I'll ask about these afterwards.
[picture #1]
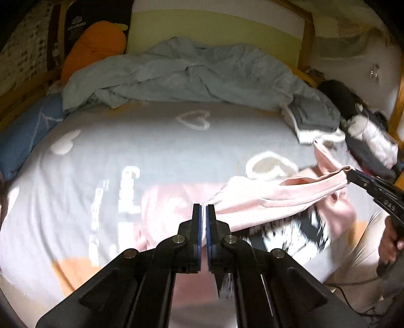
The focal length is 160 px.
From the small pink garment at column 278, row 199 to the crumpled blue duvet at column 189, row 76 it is 61.7 centimetres.
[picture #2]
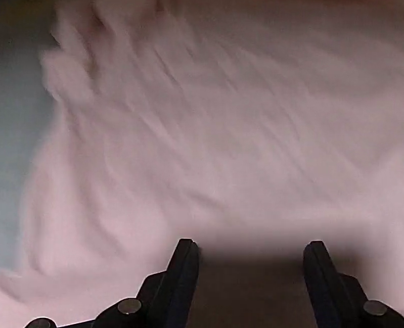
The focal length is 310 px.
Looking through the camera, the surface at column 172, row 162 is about 15.8 centimetres away.
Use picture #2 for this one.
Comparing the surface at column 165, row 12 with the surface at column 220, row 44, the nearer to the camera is the surface at column 220, row 44.
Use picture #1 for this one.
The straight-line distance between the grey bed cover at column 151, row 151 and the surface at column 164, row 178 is 8.7 centimetres.
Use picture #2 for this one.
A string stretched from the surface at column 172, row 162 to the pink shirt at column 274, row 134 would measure 5.5 centimetres.
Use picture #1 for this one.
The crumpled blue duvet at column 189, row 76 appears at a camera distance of 57.9 centimetres.
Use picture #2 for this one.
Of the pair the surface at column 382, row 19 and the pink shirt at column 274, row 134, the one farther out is the surface at column 382, row 19.
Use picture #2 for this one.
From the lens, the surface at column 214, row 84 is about 18.9 centimetres away.
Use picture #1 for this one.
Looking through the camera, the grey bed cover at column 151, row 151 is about 32.0 centimetres away.
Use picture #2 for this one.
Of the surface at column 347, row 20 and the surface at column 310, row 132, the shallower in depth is the surface at column 310, row 132.
